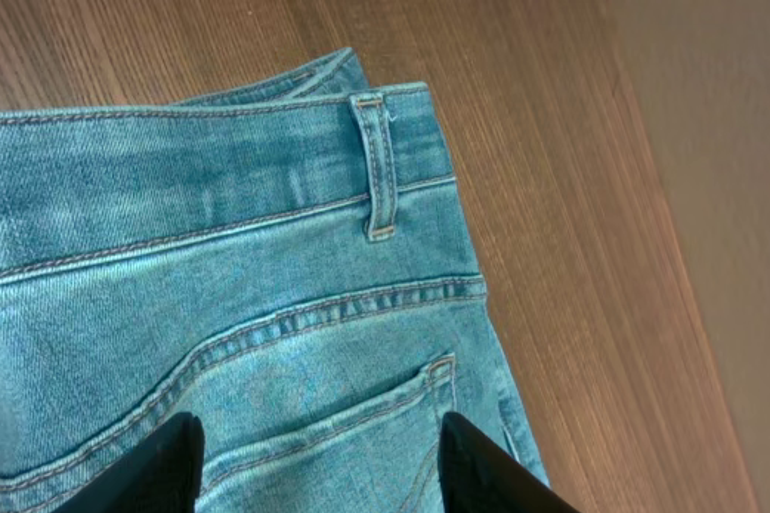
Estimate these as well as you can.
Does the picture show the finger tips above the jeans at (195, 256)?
no
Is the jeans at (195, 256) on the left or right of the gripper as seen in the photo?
left
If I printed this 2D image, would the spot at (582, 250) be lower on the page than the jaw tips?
no
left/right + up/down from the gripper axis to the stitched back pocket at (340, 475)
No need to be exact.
1 centimetre to the right / 10 centimetres down
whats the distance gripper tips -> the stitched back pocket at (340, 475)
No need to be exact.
12 centimetres
